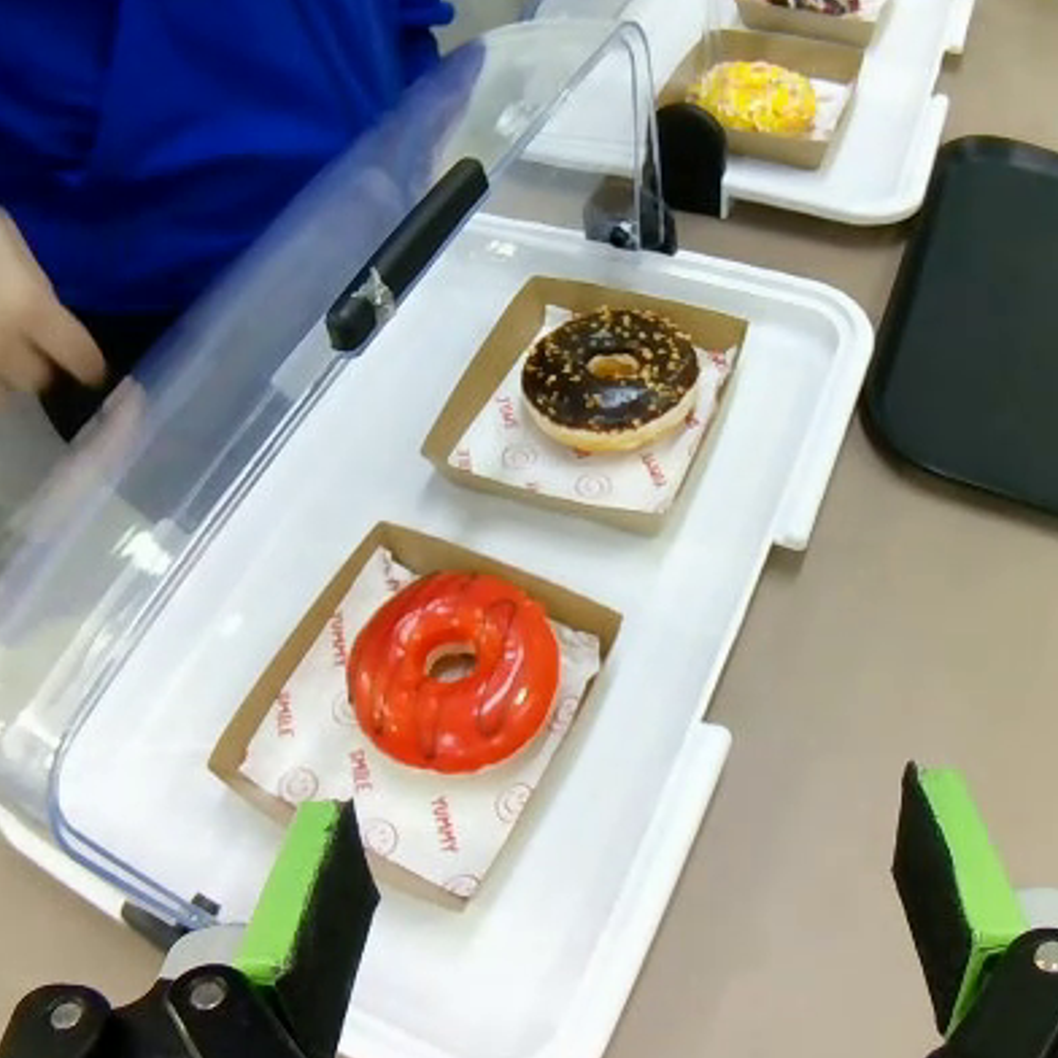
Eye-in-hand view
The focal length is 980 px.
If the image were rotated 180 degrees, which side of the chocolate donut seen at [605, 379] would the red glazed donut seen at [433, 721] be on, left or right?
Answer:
right
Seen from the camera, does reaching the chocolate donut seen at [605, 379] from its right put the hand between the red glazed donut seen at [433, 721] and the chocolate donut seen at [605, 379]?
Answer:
no
